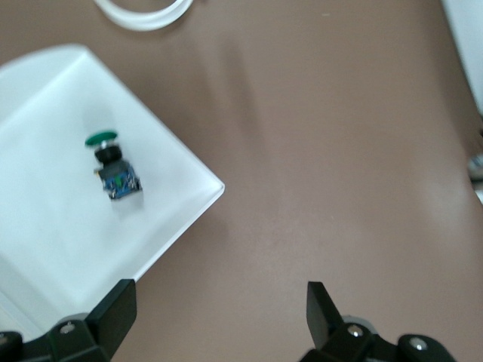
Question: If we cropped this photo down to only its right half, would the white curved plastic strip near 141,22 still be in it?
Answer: no

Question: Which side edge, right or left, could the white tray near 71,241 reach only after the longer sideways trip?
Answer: right

